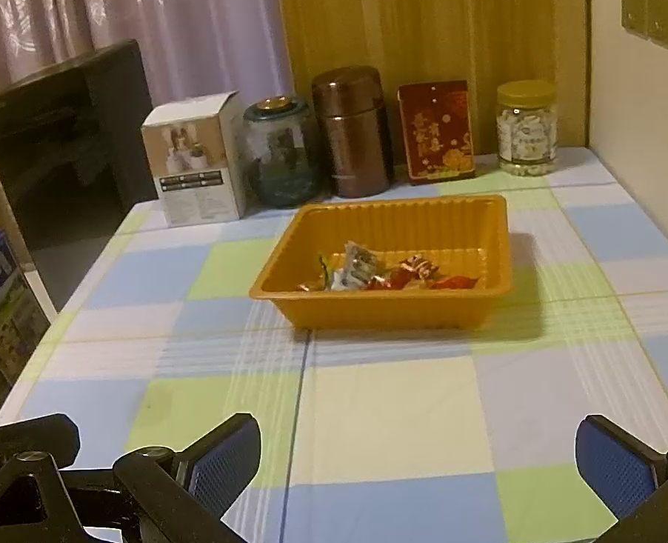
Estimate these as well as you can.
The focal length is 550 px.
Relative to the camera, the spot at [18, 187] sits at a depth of 43.2in.
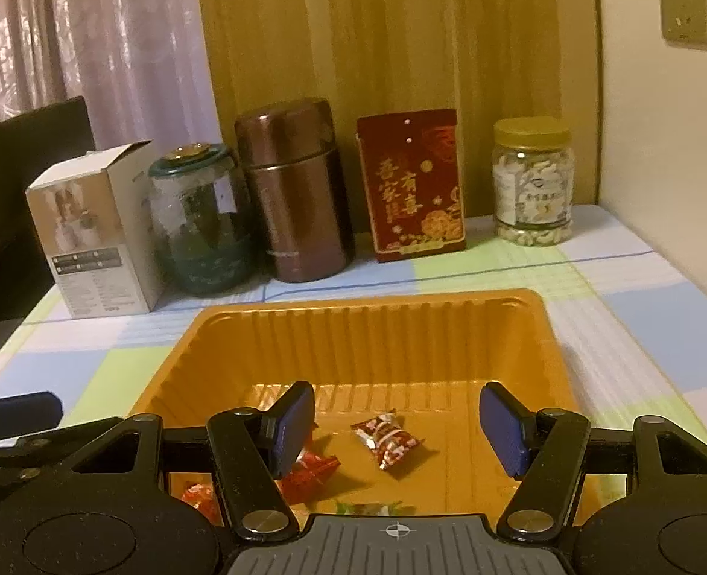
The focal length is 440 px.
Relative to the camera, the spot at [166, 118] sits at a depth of 51.0in.
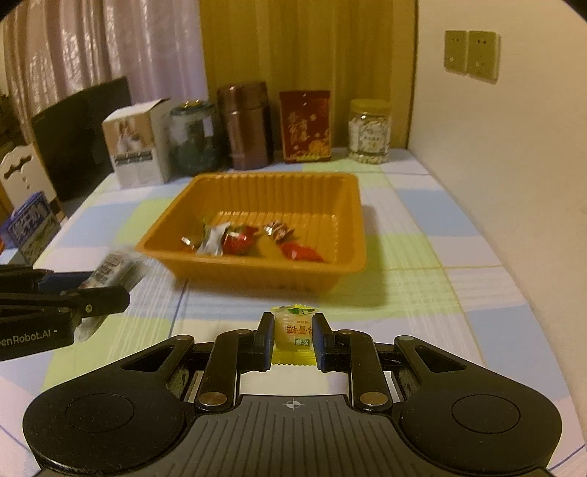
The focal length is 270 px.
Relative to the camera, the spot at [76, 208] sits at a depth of 31.2in.
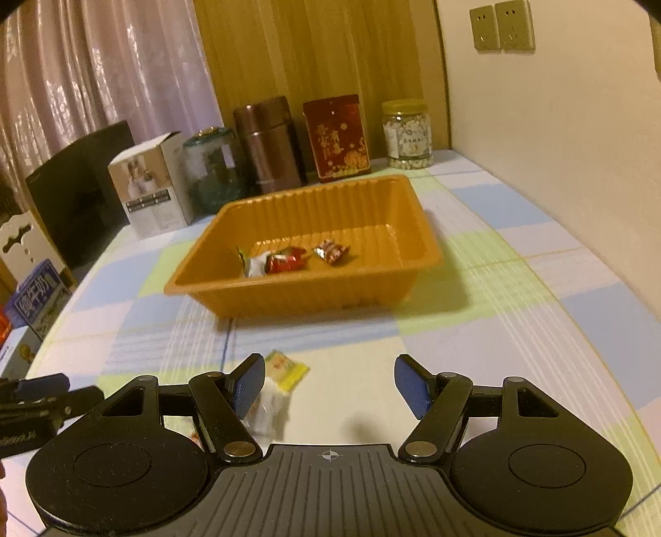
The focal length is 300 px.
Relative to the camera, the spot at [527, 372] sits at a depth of 8.2in.
